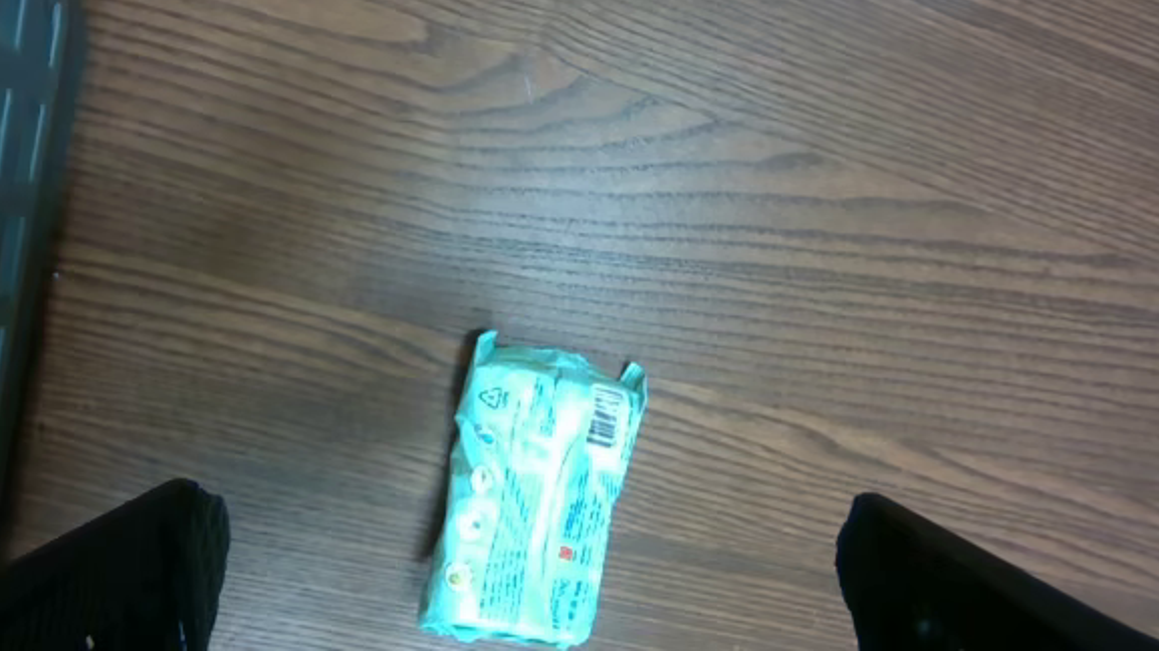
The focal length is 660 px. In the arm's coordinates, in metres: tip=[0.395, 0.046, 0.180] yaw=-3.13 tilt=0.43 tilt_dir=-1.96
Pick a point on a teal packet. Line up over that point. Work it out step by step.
Teal packet: pixel (549, 416)
Going straight down, the gripper lands at: (446, 343)
Offset right in the image ≈ 0.041 m
Offset up in the image ≈ -0.027 m
Image right, in the arm's axes = (cos(yaw), sin(yaw)) = (cos(-3.13), sin(-3.13)) = (-1.000, -0.012)
Image up, in the arm's axes = (-sin(yaw), cos(yaw)) = (0.012, -1.000)
Move = offset right · image right + offset up · image up = 0.041 · (-1.000, -0.012) + (-0.027) · (0.012, -1.000) = (-0.041, 0.027) m
New position = tip + move = (0.395, 0.046) + (-0.041, 0.027) = (0.354, 0.073) m
Length of the move = √((-0.041)² + 0.027²) = 0.049 m
Lined up before the move (within 0.02 m)? 0.049 ≥ 0.02, so no
